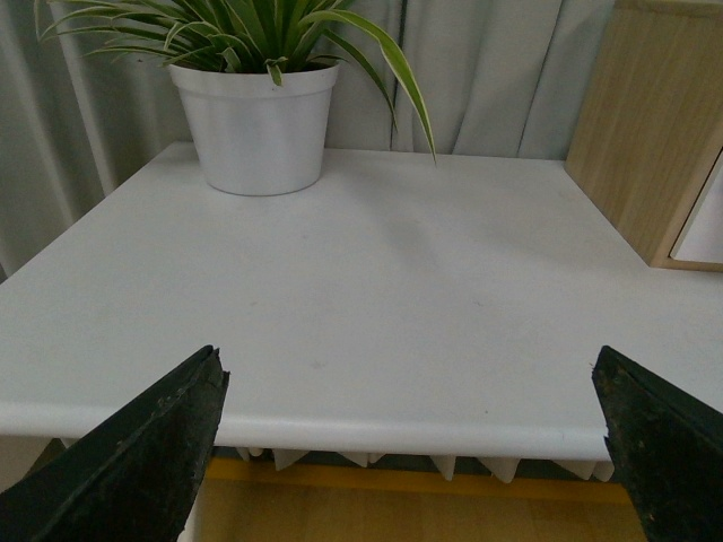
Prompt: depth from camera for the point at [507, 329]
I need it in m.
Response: Approximately 0.340 m.

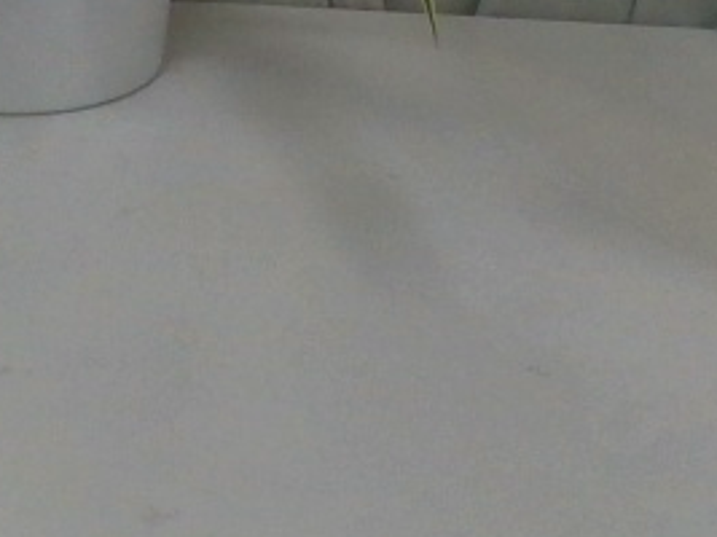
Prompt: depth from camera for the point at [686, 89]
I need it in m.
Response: Approximately 0.599 m.

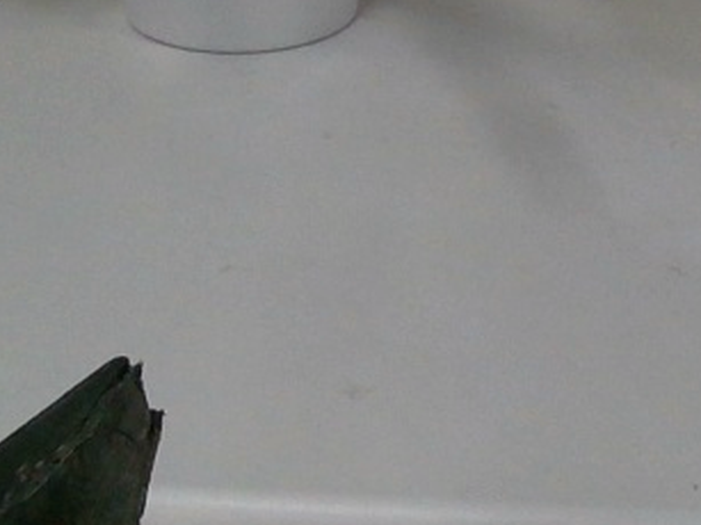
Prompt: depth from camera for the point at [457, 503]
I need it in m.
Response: Approximately 0.267 m.

